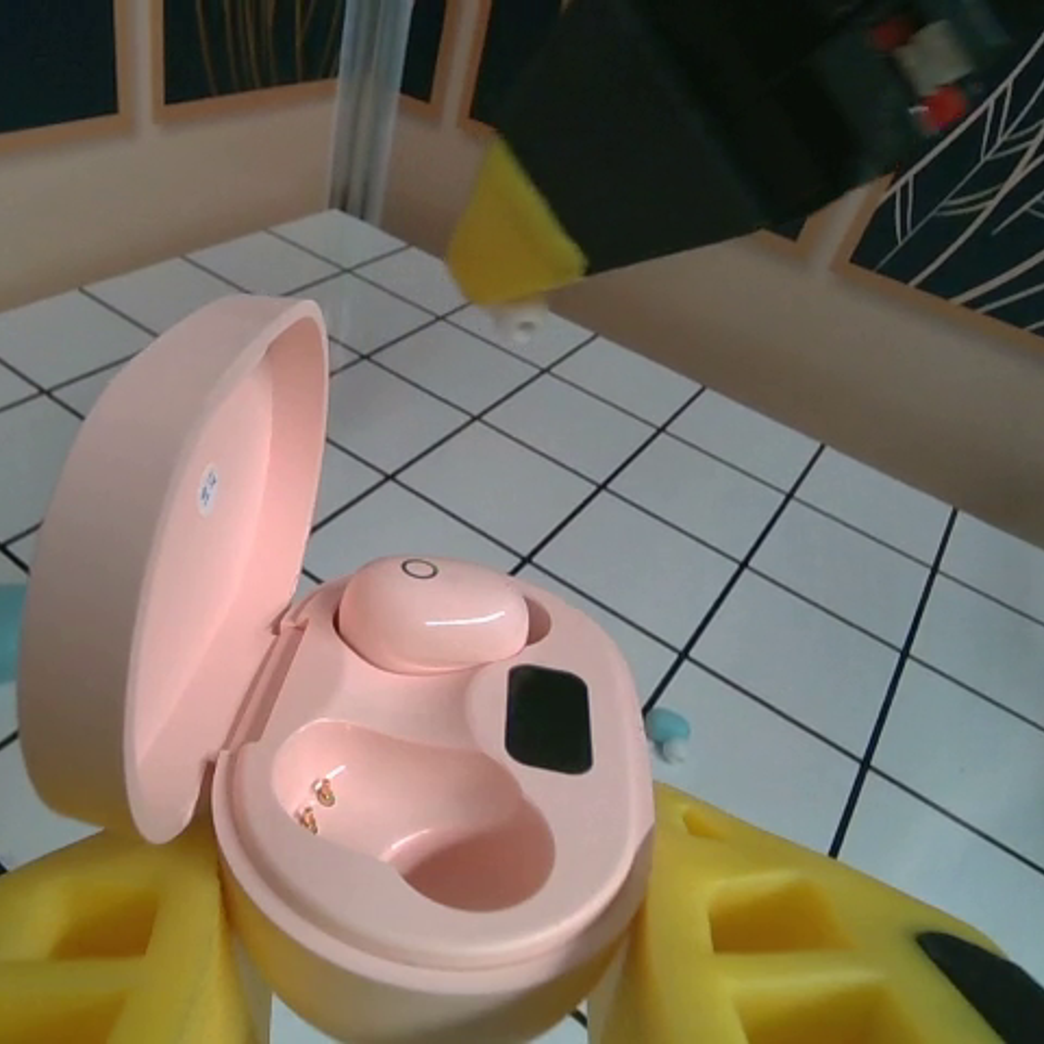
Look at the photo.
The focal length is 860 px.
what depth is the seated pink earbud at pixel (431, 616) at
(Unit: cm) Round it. 9cm.
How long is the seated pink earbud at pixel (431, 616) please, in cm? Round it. 2cm.
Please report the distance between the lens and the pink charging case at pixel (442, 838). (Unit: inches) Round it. 3in.
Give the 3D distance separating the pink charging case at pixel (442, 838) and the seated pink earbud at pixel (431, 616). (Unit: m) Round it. 0.02m.
